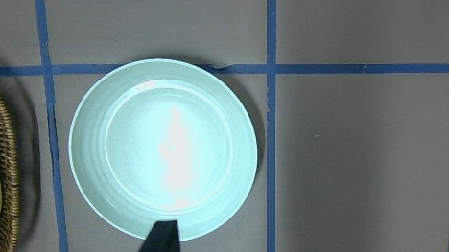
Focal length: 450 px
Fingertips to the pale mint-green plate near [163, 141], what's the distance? 35.0cm, roughly.
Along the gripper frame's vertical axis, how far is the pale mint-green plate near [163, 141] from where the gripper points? It's 4.7cm down in the gripper's frame.
